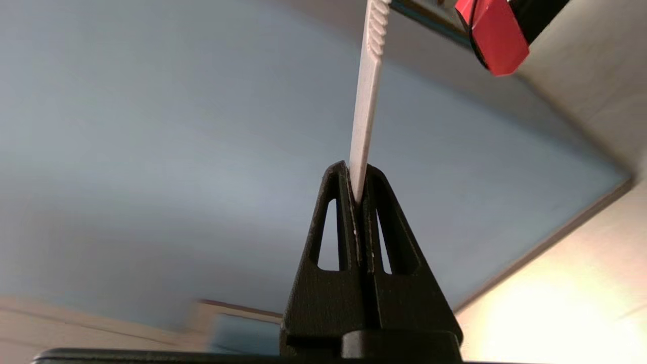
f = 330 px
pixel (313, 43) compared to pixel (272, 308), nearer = Pixel (313, 43)
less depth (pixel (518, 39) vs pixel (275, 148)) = Pixel (518, 39)
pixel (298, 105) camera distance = 83.5 centimeters
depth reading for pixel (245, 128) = 86.7 centimeters
